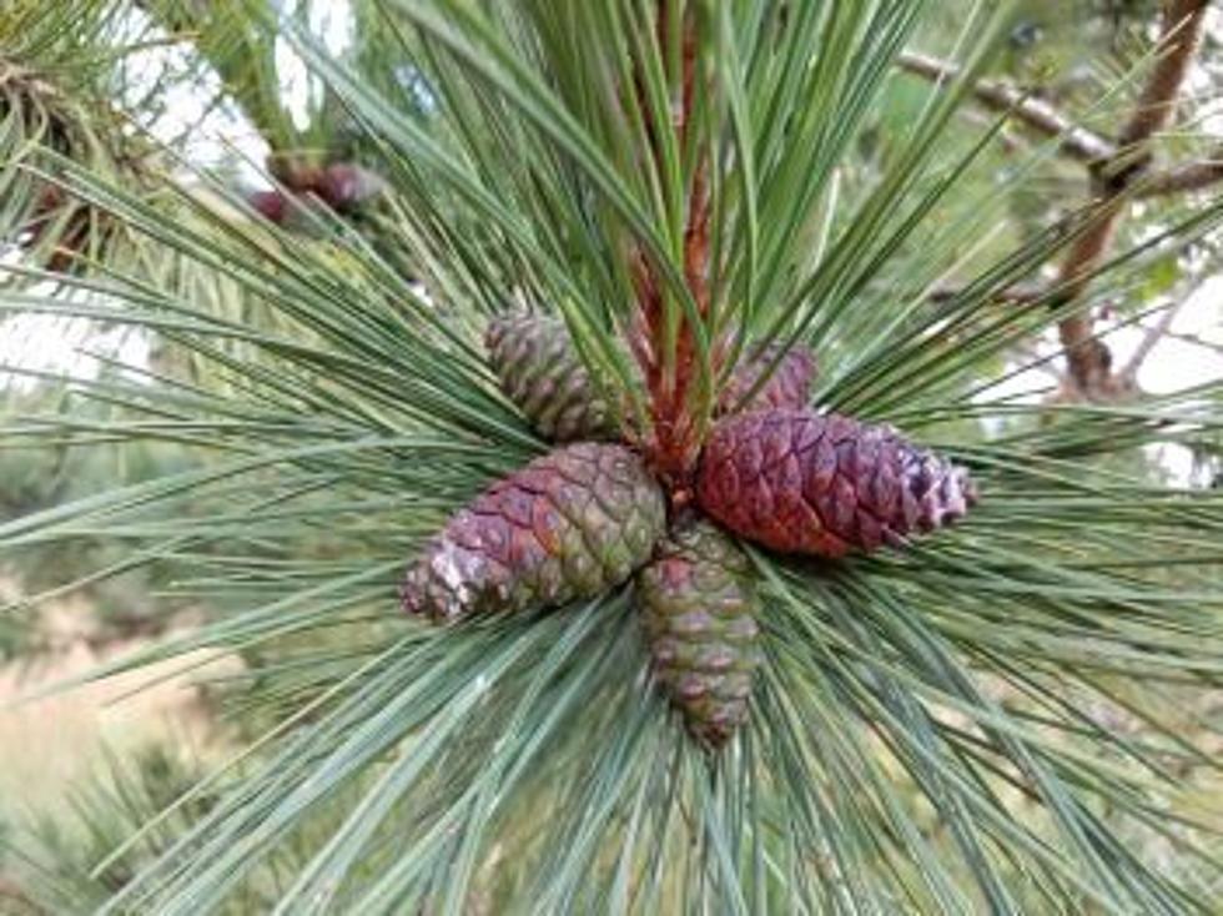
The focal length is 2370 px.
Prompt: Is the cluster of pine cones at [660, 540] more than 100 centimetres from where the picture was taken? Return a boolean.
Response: false

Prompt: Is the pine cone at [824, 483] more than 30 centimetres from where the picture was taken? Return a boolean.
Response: true

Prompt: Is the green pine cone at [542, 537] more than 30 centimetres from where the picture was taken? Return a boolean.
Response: true

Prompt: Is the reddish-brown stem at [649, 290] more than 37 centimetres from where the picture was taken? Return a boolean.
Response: true

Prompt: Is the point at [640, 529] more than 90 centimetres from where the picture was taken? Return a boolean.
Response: false

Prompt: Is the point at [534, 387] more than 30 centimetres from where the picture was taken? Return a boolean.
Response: true

